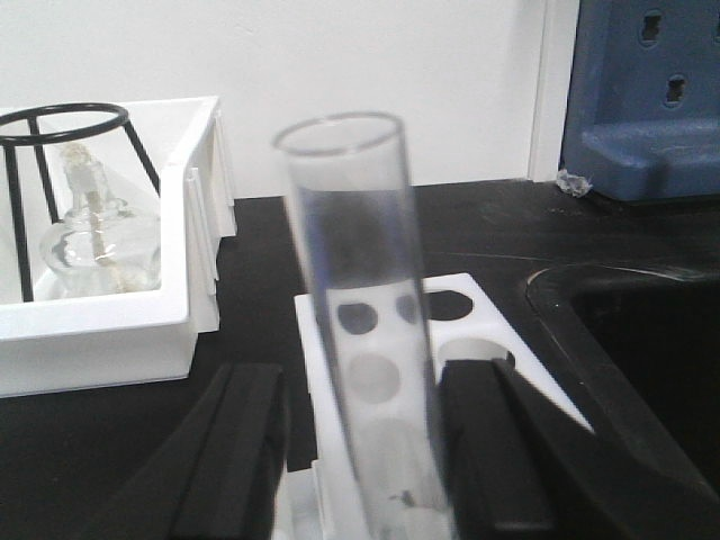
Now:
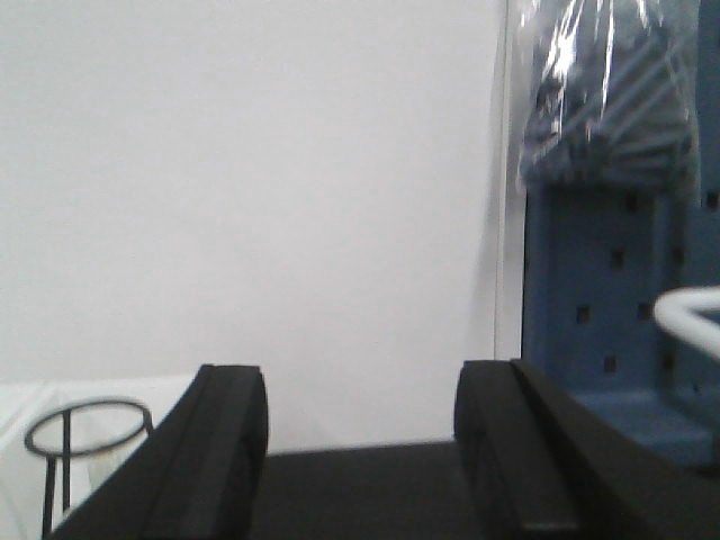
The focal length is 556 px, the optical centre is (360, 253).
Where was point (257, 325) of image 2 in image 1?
[255, 45]
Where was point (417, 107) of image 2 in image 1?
out of view
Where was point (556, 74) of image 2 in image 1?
out of view
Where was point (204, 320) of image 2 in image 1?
[191, 37]
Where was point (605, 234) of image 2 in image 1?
out of view
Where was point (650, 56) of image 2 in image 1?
out of view
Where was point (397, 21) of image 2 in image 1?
out of view
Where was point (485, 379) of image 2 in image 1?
on the gripper
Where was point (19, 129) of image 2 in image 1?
out of view
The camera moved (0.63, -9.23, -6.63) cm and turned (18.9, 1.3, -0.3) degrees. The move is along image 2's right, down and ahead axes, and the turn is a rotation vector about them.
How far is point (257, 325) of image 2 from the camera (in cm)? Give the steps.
In image 1: (255, 45)
Lens distortion: small
Without the rotation = (255, 45) rotated by (-18.9, -1.3, 0.3) degrees = (249, 236)
Disparity in y = 236 - 325 = -89 px
Pixels from centre = 236 - 253 = -17 px
Depth = (focal length · move down - pixels from centre · move ahead) / disparity = (556 · (-9.23) - (-17) · (-6.63)) / (-89) = (-5131.88 - 112.71) / (-89) = -5244.59 / (-89) = 58.9 cm
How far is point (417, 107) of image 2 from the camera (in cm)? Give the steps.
In image 1: out of view, so can't triangulate
Depth by eye ≈ 58.2 cm
